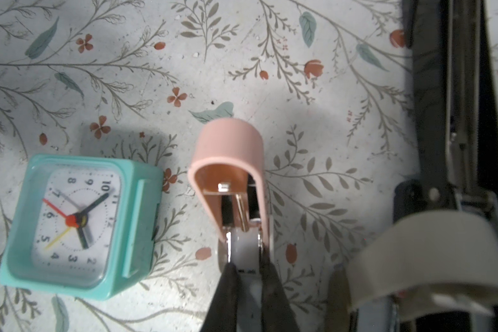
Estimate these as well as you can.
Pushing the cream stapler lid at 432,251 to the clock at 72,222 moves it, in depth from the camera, farther
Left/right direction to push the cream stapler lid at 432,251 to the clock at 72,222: left.
